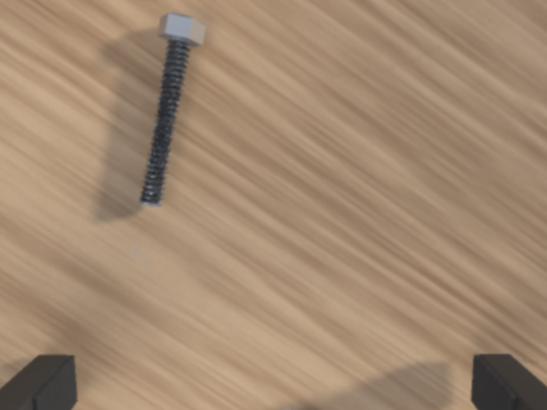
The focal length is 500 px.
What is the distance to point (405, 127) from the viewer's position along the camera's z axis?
0.348 feet

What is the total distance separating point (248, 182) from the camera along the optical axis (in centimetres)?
10.6

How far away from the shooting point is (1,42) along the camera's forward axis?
10.2 centimetres

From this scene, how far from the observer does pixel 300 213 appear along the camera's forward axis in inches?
4.21

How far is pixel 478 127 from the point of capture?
10.7 cm

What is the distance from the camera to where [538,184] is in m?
0.108

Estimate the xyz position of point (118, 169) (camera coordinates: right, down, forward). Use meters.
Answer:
(-0.032, -0.007, 0.105)

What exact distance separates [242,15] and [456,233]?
6.4 centimetres

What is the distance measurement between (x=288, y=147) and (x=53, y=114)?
4.9 centimetres

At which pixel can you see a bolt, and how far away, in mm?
(177,61), 98 mm

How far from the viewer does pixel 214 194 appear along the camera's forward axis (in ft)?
0.348

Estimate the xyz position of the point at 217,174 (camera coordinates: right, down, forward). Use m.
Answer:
(-0.012, -0.006, 0.106)

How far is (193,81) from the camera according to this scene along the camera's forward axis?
0.340 feet

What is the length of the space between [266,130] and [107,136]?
1.29 inches
